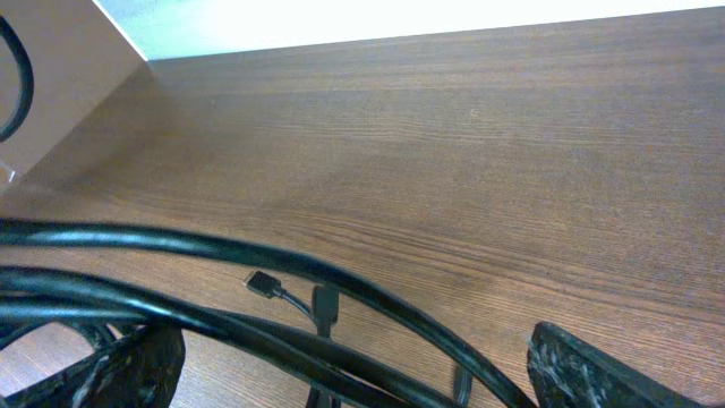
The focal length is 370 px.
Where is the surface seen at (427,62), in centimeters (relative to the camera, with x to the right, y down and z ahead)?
(10.6, -21.7, 56.9)

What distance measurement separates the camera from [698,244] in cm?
29.9

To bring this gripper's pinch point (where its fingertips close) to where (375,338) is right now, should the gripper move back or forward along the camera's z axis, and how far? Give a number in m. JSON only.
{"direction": "forward", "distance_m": 0.242}

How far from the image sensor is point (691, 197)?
32.3 centimetres

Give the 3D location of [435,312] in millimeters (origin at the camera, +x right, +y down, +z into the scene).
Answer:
(69, 99, 334)

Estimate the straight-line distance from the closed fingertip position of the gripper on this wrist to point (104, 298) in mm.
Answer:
60

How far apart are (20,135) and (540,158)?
3.218 ft

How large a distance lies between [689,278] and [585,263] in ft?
0.232

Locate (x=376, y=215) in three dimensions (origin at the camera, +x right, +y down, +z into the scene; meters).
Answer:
(0.020, 0.014, 0.421)

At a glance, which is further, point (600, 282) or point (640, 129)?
point (640, 129)

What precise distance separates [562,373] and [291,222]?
1.306 ft

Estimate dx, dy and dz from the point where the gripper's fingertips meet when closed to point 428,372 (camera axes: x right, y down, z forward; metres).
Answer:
(0.058, 0.106, 0.211)

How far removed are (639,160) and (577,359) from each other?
37.5 cm

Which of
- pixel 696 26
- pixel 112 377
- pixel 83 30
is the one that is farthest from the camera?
pixel 83 30

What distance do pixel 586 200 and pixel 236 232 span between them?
0.400m

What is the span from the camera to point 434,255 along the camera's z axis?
0.369 meters

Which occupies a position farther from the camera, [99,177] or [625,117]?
[99,177]

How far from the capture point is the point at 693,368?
0.832ft

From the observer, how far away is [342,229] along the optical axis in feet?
1.394

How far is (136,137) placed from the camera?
0.727 metres

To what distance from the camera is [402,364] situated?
1.035 ft

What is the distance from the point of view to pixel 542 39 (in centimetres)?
51.8

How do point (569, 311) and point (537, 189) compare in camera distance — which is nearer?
point (569, 311)

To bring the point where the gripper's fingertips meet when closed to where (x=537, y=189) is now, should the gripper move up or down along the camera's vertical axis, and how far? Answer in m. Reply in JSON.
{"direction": "up", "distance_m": 0.049}

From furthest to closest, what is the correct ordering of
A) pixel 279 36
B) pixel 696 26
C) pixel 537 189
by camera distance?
pixel 279 36 → pixel 696 26 → pixel 537 189

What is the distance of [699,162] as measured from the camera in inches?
13.39

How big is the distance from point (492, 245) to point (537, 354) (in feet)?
0.908
